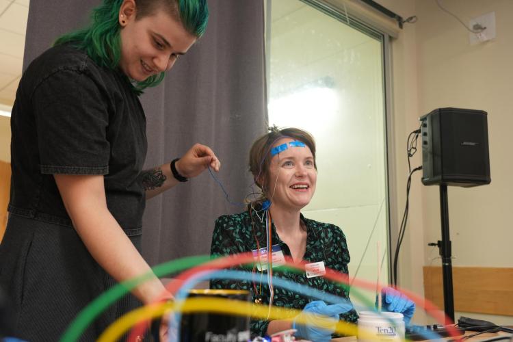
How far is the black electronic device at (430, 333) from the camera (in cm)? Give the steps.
Opposite edges: (405, 332), (451, 335)
Actual span ≈ 13.4 cm
Span in the image = √((451 − 405)² + (335 − 332)²) = 46 px
Focal length ≈ 440 px
Depth = focal length × actual span / span in the image = 440 × 13.4 / 46 = 128.2 cm
